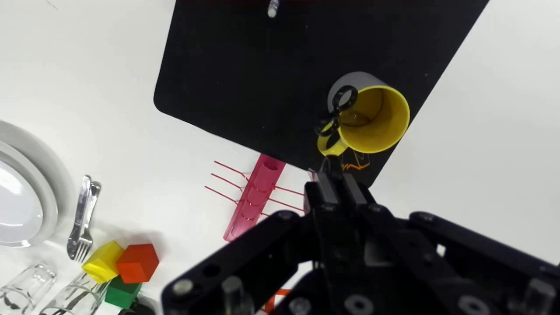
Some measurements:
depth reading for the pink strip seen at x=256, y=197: 49.5 centimeters.
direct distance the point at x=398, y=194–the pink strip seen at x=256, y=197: 23.6 centimeters.
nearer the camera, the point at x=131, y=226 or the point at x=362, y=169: The point at x=362, y=169.
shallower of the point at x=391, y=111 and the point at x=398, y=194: The point at x=391, y=111.
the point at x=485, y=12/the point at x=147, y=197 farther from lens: The point at x=147, y=197.
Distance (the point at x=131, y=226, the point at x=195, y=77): 31.8 centimeters.
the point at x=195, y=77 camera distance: 43.9 centimeters.
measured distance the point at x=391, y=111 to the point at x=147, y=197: 42.6 centimeters.
